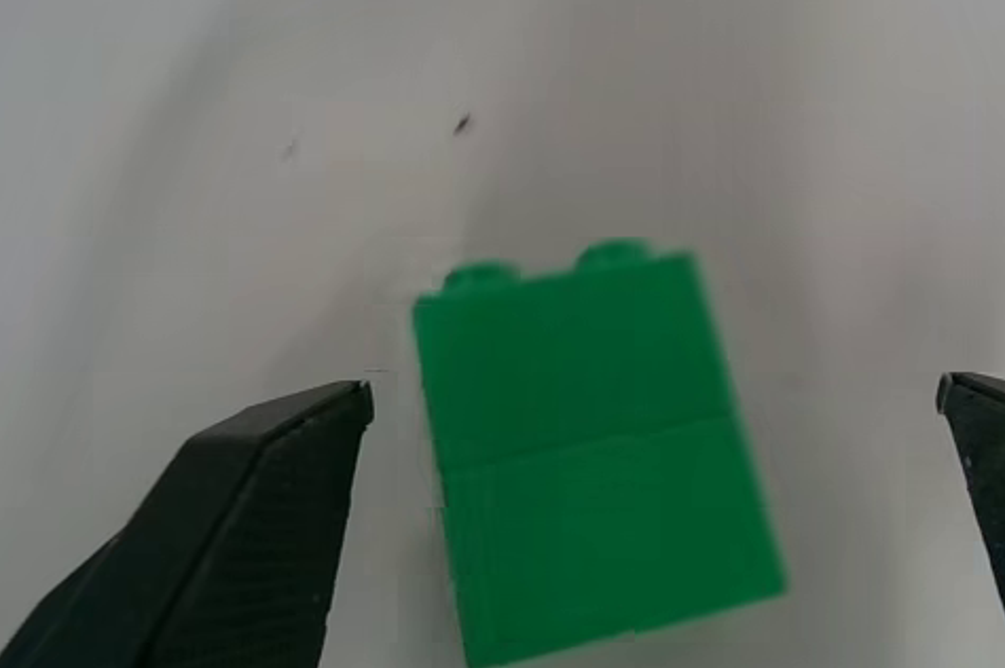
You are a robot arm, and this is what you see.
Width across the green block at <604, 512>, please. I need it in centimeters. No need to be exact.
3 centimeters
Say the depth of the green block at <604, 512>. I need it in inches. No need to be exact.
4 inches
